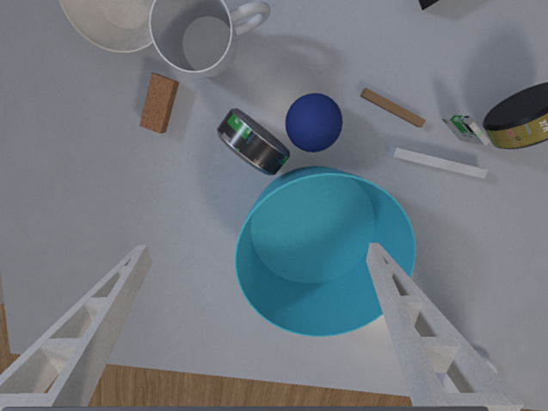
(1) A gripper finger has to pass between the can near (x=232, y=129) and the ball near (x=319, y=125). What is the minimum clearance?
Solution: approximately 0.9 cm
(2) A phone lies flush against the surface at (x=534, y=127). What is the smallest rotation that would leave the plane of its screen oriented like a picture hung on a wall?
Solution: approximately 58 deg
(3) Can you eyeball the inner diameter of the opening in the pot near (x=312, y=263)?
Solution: approximately 19.8 cm
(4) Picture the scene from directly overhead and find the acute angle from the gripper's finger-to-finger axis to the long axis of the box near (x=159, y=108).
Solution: approximately 68 deg
